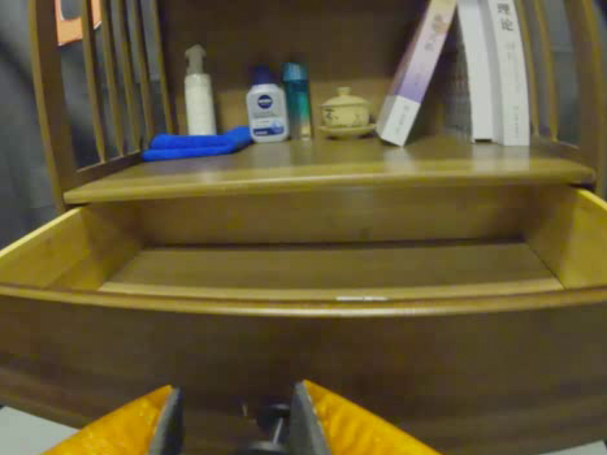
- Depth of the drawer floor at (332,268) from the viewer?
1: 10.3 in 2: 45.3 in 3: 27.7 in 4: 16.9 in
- 4
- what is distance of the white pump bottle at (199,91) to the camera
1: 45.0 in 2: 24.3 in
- 2
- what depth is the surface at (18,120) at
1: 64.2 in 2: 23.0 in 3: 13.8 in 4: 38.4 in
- 4
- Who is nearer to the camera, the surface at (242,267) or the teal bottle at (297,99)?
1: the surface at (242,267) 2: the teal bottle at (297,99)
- 1
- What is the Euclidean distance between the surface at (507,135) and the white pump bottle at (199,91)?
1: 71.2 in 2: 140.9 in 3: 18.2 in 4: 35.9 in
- 3
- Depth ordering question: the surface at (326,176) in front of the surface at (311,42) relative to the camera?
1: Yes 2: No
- 1
